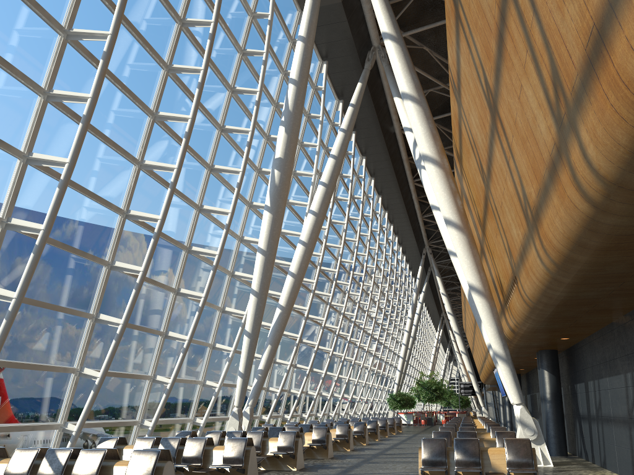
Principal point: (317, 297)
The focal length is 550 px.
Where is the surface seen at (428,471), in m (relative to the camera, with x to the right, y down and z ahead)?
(1.88, 2.95, 9.20)

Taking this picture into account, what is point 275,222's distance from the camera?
14.5 metres

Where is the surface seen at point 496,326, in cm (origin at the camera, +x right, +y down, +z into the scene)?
(433, 73, 1320)

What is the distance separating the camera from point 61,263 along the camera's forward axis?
396 inches

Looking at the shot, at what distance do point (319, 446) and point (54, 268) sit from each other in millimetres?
8828

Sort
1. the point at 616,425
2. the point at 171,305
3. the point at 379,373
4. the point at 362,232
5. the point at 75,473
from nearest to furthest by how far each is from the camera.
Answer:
the point at 75,473 < the point at 616,425 < the point at 171,305 < the point at 362,232 < the point at 379,373

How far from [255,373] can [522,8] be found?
1648 cm

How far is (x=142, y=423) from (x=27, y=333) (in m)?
4.52

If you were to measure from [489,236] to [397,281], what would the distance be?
113ft

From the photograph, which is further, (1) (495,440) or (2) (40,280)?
(1) (495,440)

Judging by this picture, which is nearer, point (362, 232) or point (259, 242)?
point (259, 242)

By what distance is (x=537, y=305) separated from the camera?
9.66 m

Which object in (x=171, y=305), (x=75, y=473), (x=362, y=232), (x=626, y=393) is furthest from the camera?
(x=362, y=232)

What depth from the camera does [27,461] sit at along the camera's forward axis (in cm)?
753

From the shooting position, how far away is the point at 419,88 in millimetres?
13570

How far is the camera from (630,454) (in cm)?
1027

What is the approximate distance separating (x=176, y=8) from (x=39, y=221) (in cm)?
578

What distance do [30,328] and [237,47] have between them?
9.15 meters

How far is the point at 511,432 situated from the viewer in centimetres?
1184

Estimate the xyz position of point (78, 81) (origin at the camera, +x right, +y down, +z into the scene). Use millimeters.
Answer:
(-4208, -3811, 9649)

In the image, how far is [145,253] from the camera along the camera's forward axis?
12.4m

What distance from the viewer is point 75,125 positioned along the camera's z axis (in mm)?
9758

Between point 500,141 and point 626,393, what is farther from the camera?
point 626,393
